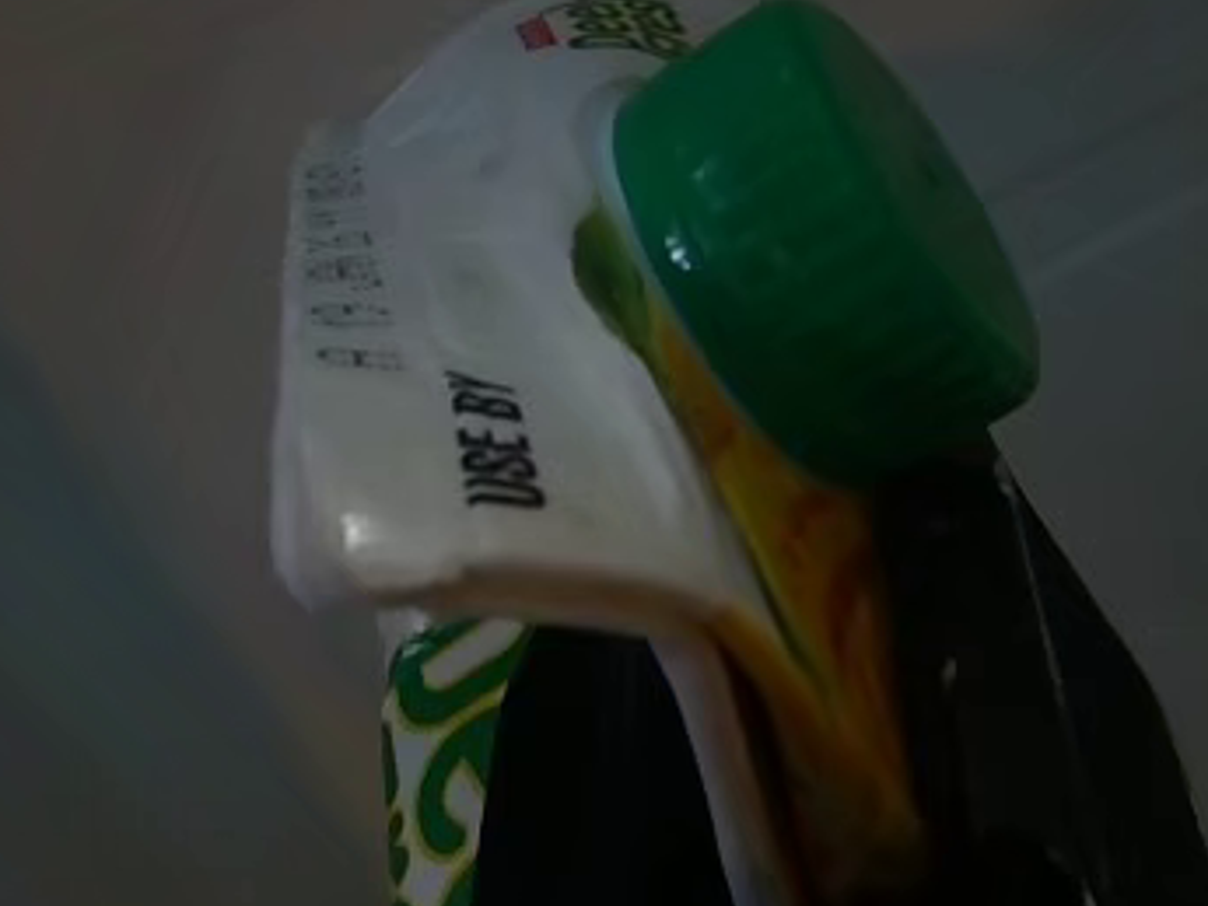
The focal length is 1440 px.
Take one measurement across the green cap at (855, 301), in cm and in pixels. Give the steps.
Physical size ~ 2.4 cm
Edge pixels: (698, 50), (945, 445)
Apparent size = sqrt((945 - 698)**2 + (445 - 50)**2) = 466 px
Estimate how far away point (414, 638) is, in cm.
9.2
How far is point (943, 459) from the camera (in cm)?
7.6
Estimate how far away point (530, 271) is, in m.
0.068
